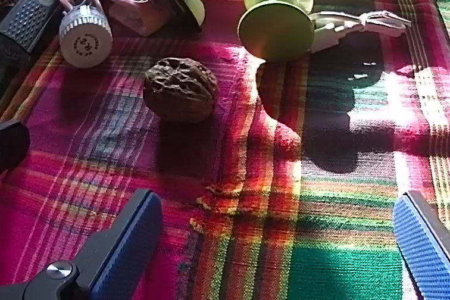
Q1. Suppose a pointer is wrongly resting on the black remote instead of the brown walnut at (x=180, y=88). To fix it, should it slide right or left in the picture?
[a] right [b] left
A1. a

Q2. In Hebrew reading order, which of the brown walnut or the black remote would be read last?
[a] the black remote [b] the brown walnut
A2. a

